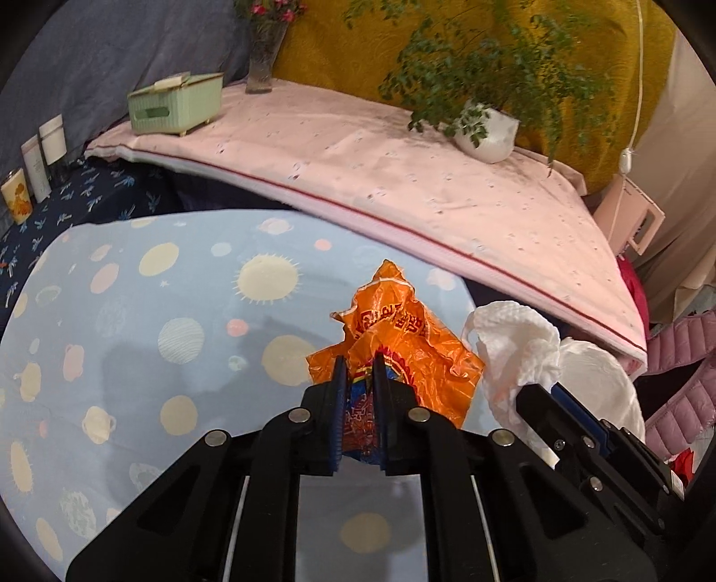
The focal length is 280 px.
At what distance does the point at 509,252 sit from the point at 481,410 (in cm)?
20.9

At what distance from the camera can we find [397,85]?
19.34 inches

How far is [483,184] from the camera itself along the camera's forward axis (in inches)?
18.12

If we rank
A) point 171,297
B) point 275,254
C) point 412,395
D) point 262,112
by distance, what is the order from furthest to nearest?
point 262,112, point 275,254, point 171,297, point 412,395

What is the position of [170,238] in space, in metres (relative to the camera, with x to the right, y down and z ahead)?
(-0.230, -0.063, 0.275)

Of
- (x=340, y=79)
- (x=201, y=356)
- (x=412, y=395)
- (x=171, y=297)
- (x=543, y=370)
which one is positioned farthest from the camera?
(x=340, y=79)

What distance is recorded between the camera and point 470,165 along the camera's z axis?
0.52 metres

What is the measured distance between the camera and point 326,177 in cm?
33.1

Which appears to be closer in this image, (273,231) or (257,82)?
(273,231)

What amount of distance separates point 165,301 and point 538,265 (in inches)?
17.61

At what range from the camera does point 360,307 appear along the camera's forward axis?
11.6cm

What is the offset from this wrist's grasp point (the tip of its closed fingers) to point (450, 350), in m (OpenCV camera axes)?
(0.047, -0.004, 0.002)

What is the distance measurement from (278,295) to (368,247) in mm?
123

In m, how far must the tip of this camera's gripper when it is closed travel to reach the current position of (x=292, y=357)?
0.10

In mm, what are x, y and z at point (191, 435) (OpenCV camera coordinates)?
(-125, 108, 157)

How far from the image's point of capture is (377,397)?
8.9 cm

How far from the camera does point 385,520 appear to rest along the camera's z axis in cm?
14.4

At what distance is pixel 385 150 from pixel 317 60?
664 mm

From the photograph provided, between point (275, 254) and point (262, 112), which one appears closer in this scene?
point (275, 254)

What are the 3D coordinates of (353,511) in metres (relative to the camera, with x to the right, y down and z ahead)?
(-0.004, 0.153, 0.147)

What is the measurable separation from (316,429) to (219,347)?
0.17m

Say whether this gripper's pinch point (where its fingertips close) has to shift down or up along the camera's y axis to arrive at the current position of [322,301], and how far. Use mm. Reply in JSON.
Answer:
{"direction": "up", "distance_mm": 25}

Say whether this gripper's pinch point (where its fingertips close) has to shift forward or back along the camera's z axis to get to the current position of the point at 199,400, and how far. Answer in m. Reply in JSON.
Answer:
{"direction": "forward", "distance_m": 0.046}

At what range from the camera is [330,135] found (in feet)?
1.54

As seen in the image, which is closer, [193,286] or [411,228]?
[193,286]

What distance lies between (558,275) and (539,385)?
29.3 cm

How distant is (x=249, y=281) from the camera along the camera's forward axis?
259 millimetres
